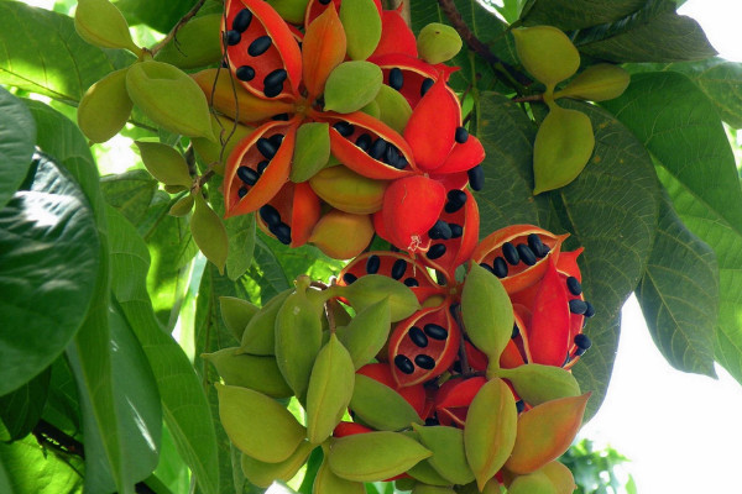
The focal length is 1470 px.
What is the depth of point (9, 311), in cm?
91.2
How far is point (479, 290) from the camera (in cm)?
107.4
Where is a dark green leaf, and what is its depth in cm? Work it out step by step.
Position in the image: (680, 295)
Edges: (668, 199), (690, 371)
Span in the image = √((690 − 668)² + (371 − 199)²) = 173 px
Real span ≈ 16.2 cm
Depth = focal length × real span / span in the image = 1470 × 16.2 / 173 = 137.7 cm
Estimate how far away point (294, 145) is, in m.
1.093
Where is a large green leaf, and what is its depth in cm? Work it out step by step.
Position in the image: (610, 236)
Edges: (590, 414), (615, 120)
Span in the image = √((615 − 590)² + (414 − 120)²) = 295 px
Real span ≈ 26.4 cm
Depth = focal length × real span / span in the image = 1470 × 26.4 / 295 = 131.6 cm
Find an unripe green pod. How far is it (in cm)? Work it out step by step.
Position in the image: (328, 390)
Edges: (317, 443), (339, 340)
Span in the image = √((339 − 317)² + (443 − 340)²) = 105 px
Real span ≈ 7.4 cm
Depth = focal length × real span / span in the image = 1470 × 7.4 / 105 = 103.6 cm
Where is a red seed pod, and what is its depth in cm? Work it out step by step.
Position in the image: (259, 167)
Edges: (226, 216), (293, 119)
Span in the image = √((293 − 226)² + (216 − 119)²) = 118 px
Real span ≈ 8.8 cm
Depth = focal length × real span / span in the image = 1470 × 8.8 / 118 = 109.6 cm
